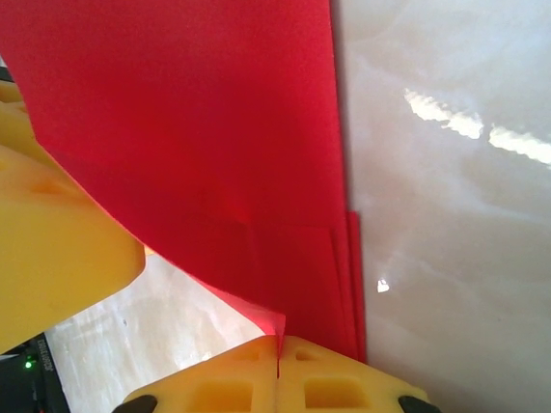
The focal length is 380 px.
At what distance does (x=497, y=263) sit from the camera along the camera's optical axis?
0.060 metres

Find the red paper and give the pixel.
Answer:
(191, 121)

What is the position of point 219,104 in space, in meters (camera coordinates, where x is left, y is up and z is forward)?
(0.013, 0.023, 0.086)

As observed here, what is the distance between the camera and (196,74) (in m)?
0.085

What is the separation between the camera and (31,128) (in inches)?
3.16

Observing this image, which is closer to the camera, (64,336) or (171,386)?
(171,386)

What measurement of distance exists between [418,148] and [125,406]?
0.067 meters

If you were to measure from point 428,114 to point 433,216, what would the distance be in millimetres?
18

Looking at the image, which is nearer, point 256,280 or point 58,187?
point 58,187

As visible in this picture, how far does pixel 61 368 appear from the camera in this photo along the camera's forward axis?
0.341 meters

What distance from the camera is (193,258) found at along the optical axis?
0.251 feet

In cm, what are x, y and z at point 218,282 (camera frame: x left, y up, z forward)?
(1.2, -1.6, 7.9)

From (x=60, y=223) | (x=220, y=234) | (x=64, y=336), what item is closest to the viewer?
(x=60, y=223)

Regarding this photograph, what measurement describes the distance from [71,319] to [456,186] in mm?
308

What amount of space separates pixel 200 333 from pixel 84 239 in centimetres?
8.1

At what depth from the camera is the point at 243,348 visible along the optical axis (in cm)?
8.1

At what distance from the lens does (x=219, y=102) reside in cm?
8.6

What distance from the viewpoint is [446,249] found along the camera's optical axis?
0.066 metres
